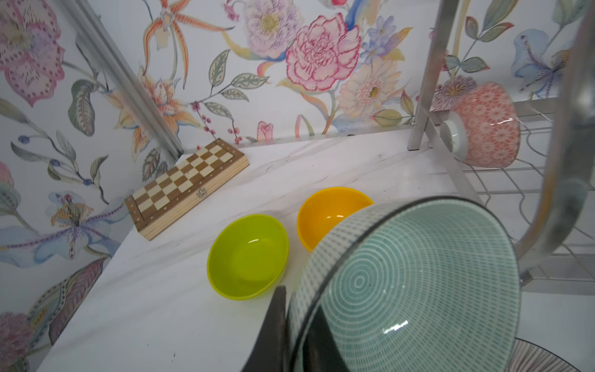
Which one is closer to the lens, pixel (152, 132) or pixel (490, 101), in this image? Pixel (490, 101).
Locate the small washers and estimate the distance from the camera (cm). I can't spot any small washers.
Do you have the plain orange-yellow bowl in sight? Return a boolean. True
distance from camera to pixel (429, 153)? 40.8 cm.
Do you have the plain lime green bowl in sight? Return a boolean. True
